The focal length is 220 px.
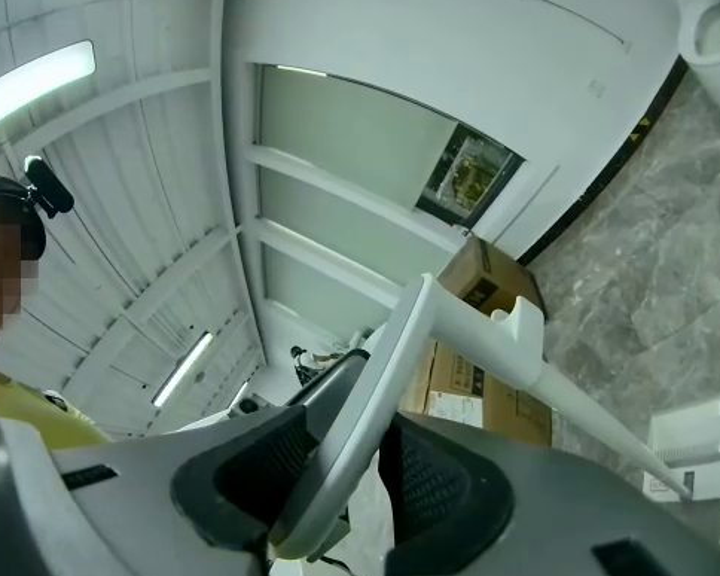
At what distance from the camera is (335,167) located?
1.73 metres

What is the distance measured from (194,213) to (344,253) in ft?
5.38

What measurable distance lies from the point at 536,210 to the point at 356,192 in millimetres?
1276

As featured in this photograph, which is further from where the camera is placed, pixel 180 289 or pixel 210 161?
pixel 180 289

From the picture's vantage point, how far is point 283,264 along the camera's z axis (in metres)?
2.93

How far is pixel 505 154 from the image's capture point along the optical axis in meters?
1.35

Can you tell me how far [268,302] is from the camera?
147.23 inches

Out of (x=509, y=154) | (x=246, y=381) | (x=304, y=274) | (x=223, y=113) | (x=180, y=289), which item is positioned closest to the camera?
(x=509, y=154)

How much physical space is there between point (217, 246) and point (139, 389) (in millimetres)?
2128

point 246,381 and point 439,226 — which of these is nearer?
point 439,226

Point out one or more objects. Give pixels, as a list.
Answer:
- handle (488, 331)

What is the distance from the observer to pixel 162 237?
5.413 feet

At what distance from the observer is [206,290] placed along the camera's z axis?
257.4 cm

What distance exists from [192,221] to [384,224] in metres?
1.93

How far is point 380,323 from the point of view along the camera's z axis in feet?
9.77

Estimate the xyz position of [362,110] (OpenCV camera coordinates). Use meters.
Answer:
(0.037, -1.223, 1.346)

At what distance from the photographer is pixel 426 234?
1693 mm

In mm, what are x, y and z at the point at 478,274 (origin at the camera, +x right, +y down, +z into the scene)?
(597, -71, 1082)
